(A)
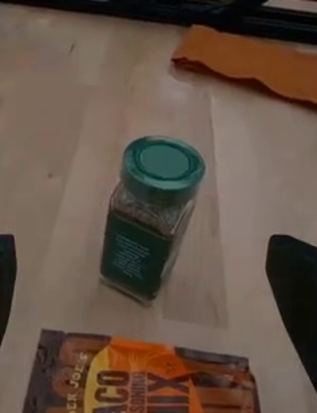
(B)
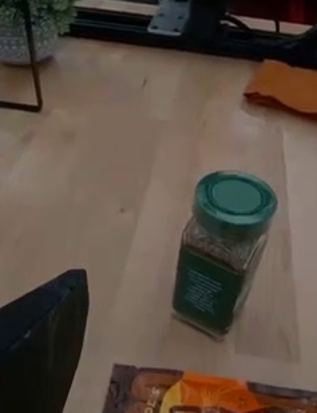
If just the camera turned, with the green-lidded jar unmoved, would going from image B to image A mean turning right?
Yes

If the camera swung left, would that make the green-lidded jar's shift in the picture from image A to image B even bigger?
Yes

